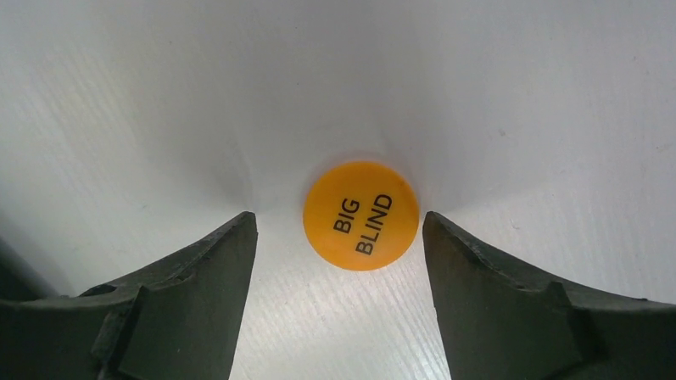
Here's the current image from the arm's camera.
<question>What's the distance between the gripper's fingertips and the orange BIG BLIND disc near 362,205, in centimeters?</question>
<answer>Estimated at 1.1cm.</answer>
